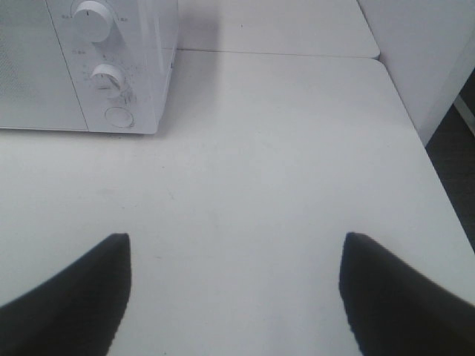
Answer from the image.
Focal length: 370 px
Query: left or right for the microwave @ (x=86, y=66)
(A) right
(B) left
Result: B
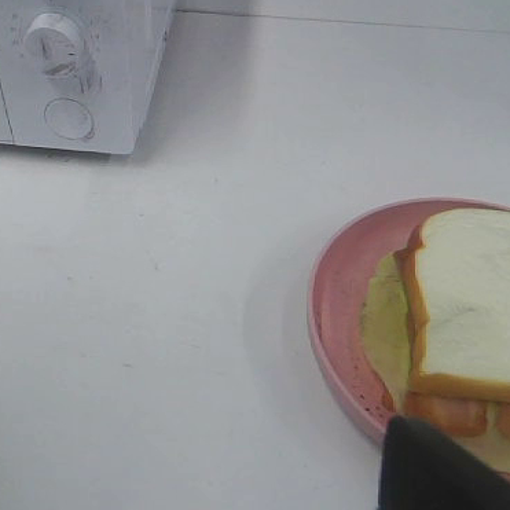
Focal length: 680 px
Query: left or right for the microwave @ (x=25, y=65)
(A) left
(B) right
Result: A
